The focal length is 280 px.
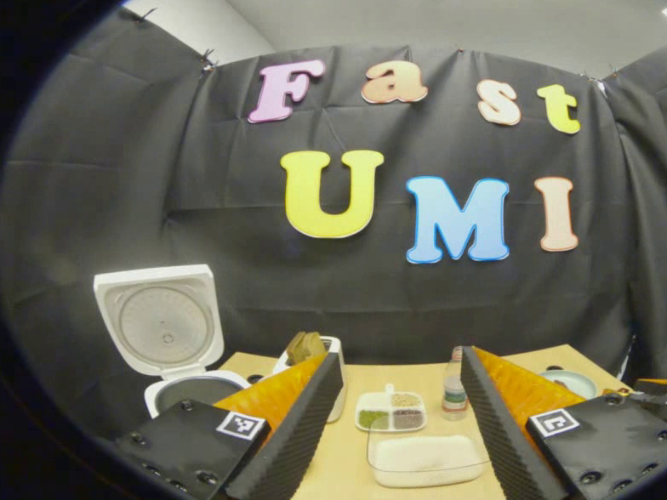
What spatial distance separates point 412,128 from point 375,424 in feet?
3.44

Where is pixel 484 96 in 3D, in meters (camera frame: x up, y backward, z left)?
(0.680, -0.766, -0.543)

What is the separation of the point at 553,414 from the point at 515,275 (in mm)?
930

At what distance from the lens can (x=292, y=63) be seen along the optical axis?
93.5 cm

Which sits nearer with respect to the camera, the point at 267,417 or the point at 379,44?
the point at 267,417

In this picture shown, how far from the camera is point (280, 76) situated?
0.94 meters

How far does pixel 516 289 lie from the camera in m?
0.80

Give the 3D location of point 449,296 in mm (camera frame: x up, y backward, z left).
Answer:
(-187, -859, -392)

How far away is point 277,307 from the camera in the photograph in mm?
979

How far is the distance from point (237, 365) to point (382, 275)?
0.66 metres

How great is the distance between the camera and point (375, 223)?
896mm

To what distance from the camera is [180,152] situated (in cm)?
98.4

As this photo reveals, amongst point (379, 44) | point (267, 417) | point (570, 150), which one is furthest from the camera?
point (379, 44)

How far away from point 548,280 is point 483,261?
11.32 inches

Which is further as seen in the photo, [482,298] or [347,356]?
[347,356]

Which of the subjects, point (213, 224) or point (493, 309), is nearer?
point (493, 309)

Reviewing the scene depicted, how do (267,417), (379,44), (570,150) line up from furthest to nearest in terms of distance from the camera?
(379,44), (570,150), (267,417)

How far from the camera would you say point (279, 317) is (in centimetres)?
98.3

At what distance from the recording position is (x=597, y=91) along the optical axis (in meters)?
0.55

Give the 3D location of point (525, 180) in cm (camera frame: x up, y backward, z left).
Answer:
(28.4, -76.2, -67.3)

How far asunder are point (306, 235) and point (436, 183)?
1.611ft

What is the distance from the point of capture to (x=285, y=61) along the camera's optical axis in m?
0.94

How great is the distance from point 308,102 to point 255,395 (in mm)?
1104
